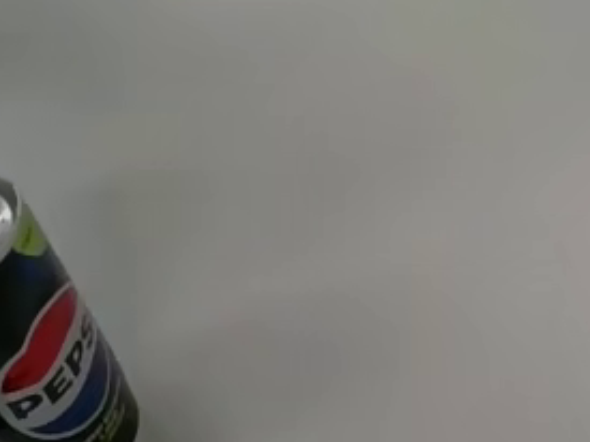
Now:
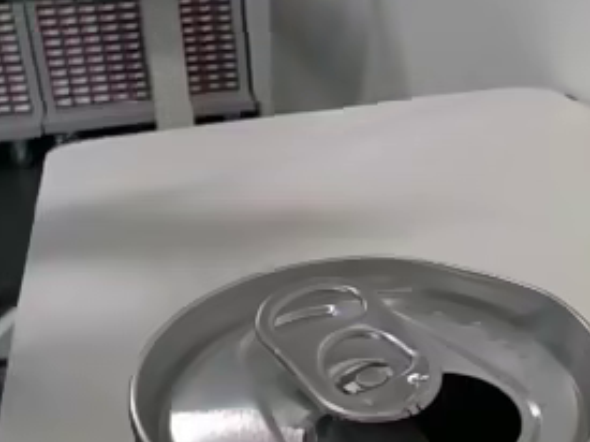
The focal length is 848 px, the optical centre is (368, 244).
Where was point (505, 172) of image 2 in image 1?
out of view
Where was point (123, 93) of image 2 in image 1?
out of view
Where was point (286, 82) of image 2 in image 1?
out of view
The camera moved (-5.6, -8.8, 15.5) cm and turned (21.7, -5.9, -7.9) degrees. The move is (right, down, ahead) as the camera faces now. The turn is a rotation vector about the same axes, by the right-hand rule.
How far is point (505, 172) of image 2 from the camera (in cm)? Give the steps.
Same point in image 1: out of view, so can't triangulate
Depth by eye ~ 78.5 cm
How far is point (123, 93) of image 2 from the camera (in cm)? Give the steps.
Same point in image 1: out of view, so can't triangulate
Depth by eye ~ 357.3 cm
